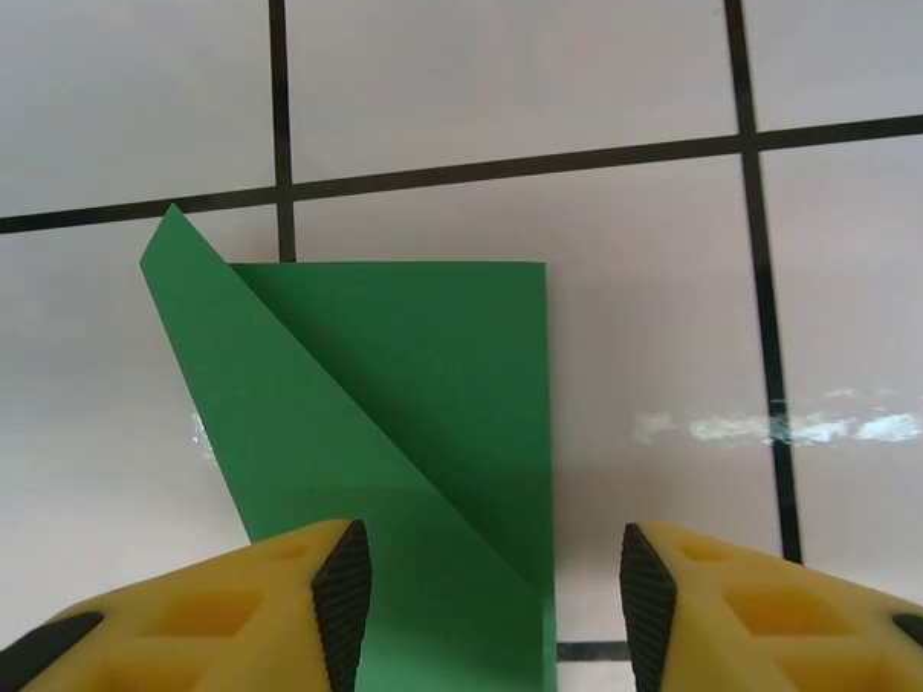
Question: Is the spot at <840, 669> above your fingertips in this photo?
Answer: No.

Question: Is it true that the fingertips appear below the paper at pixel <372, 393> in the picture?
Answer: Yes.

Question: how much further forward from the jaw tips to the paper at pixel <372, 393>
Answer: That'd be 0.037 metres.

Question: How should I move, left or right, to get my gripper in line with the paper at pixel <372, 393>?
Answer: Pretty sure it's left.

